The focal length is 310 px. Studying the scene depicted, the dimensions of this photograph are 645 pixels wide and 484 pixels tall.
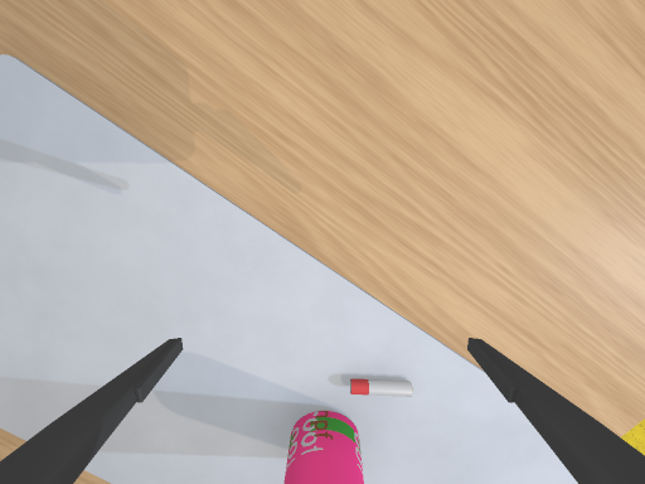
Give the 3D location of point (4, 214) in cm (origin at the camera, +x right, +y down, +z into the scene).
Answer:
(-21.0, -1.8, 20.2)

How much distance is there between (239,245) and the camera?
20.4 cm

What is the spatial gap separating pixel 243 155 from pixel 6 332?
0.727 feet

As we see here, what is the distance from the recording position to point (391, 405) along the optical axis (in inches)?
9.21

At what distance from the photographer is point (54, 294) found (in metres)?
0.216

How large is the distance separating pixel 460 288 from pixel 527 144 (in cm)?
9.9

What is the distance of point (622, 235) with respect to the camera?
0.199m

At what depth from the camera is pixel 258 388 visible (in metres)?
0.233

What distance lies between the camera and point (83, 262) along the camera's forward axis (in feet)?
0.687

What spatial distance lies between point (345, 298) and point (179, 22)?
194 mm

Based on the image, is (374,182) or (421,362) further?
(421,362)

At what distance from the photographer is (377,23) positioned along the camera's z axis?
171 millimetres

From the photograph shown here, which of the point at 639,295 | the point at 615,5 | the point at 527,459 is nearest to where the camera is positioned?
the point at 615,5

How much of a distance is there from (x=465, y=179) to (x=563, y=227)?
0.073m

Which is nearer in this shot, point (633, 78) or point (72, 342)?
point (633, 78)

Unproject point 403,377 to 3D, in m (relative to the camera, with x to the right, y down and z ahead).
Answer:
(0.060, 0.101, 0.227)

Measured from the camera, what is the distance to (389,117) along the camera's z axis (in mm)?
183
